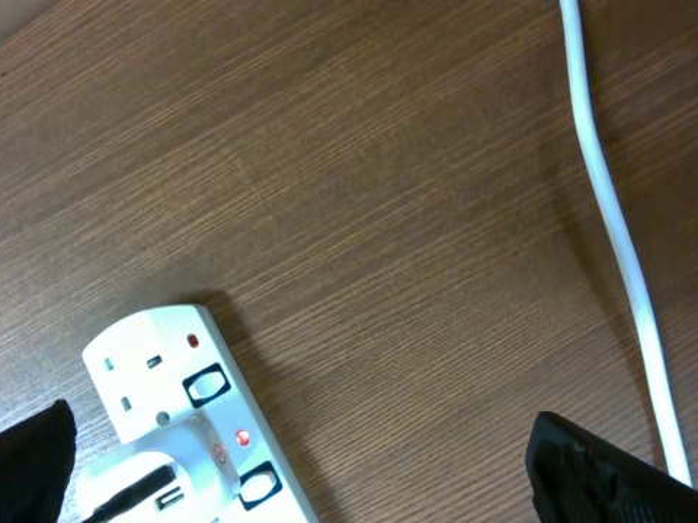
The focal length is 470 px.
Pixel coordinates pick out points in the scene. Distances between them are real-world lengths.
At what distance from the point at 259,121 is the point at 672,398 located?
0.248 m

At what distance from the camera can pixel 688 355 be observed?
0.236 meters

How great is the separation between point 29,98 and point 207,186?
5.20 inches

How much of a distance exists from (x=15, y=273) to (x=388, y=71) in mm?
246

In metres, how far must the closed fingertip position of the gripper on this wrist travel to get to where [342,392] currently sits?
0.154

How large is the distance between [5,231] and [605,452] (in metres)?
0.314

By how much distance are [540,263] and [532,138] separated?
0.064m

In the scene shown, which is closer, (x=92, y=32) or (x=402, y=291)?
(x=402, y=291)

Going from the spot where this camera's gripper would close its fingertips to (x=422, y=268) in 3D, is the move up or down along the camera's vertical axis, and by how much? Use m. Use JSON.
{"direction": "up", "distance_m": 0.031}

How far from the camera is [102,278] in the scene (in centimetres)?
25.8

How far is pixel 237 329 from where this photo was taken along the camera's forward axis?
0.251 m

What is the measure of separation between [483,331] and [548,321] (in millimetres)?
32

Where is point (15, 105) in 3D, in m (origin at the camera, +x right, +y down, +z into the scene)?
(-0.207, -0.098, 0.272)

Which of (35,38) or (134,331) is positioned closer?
(134,331)

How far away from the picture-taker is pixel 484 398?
0.240 m

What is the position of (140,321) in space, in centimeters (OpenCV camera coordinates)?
(-10.6, 3.1, 23.1)

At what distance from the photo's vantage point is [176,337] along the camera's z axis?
231 mm

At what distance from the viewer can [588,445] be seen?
0.267ft

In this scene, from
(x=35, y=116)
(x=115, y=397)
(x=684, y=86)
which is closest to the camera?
(x=115, y=397)

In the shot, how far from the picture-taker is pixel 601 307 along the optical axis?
24.1cm

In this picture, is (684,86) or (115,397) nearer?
(115,397)

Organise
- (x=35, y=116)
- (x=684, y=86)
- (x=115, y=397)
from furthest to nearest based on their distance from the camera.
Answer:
(x=35, y=116) > (x=684, y=86) > (x=115, y=397)

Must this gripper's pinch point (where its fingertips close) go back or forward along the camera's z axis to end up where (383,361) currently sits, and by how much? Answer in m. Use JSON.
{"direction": "forward", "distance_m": 0.150}

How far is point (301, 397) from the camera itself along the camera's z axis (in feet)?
0.804

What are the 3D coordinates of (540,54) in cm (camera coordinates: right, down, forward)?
(9.9, -10.8, 25.5)

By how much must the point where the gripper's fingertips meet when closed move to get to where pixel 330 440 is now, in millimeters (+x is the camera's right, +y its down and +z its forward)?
(0, 58, 148)

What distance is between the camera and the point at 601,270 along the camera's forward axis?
0.796 ft
